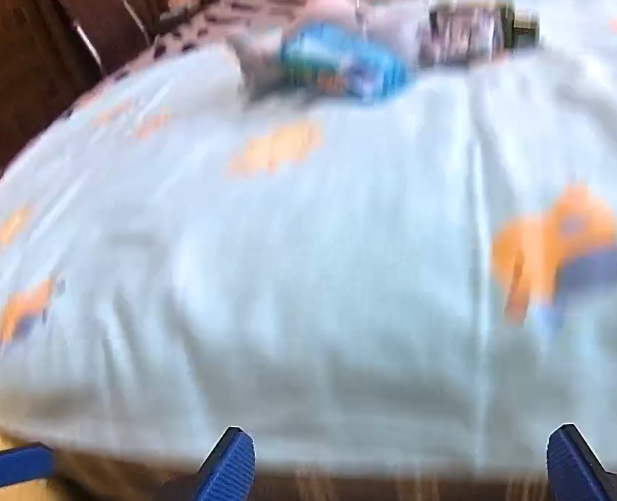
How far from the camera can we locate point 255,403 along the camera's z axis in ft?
0.53

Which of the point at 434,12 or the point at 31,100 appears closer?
the point at 434,12

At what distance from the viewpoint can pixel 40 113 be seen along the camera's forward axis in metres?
1.31

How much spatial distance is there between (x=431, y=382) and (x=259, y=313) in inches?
2.70

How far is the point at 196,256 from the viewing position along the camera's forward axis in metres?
0.20

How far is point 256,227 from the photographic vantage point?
0.20 meters

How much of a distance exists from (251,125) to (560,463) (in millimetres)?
284

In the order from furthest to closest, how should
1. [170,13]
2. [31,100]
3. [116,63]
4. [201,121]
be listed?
[170,13], [116,63], [31,100], [201,121]

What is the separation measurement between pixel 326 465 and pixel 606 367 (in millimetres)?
104

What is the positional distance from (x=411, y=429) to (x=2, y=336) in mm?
253

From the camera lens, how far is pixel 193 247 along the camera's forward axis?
21.1 centimetres

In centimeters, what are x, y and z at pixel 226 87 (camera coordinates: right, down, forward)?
(-8.3, -15.7, 41.9)

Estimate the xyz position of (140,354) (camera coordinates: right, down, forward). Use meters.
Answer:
(-0.075, 0.042, 0.187)

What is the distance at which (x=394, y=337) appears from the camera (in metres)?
0.15

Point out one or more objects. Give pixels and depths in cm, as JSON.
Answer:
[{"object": "blue packet", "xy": [339, 52], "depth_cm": 29.1}, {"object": "light blue bedspread", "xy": [398, 245], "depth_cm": 16.6}, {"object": "dark green bottle", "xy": [509, 23], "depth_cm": 28.3}]

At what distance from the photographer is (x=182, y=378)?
6.92 inches

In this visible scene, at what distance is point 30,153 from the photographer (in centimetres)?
53.4

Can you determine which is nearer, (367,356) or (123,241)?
(367,356)
